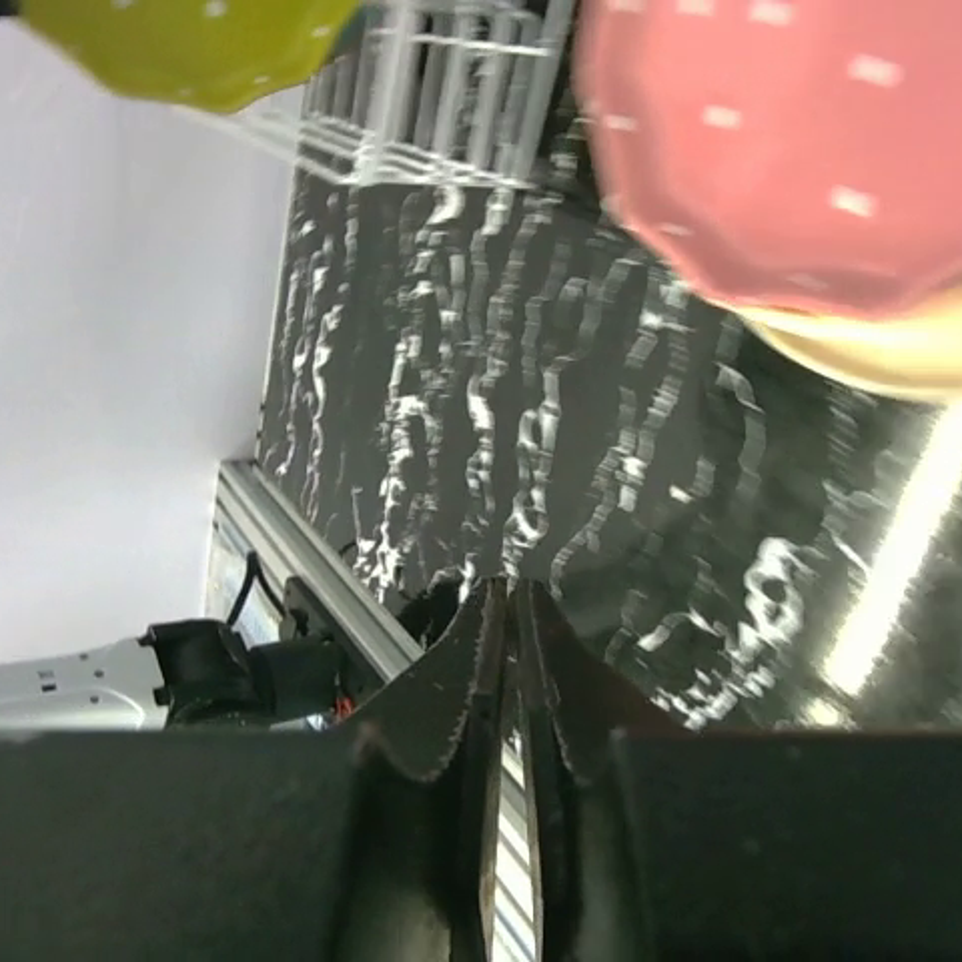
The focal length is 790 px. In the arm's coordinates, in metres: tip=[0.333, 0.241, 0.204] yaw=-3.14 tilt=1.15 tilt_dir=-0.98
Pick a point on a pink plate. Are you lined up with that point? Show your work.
Pink plate: pixel (832, 141)
Going straight down, the gripper lands at: (946, 539)
Gap right in the image ≈ 0.002 m
Gap up in the image ≈ 0.116 m
Image right, in the arm's axes = (cos(yaw), sin(yaw)) = (cos(-3.14), sin(-3.14)) = (-1.000, -0.002)
Image up, in the arm's axes = (-sin(yaw), cos(yaw)) = (0.002, -1.000)
Move = gap right × image right + gap up × image up = 0.002 × (-1.000, -0.002) + 0.116 × (0.002, -1.000) = (-0.002, -0.116) m
Goal = tip + move = (0.333, 0.241) + (-0.002, -0.116) = (0.331, 0.125) m
Length of the move = √((-0.002)² + (-0.116)²) = 0.116 m
Lined up (within 0.02 m)? 0.116 ≥ 0.02, so no
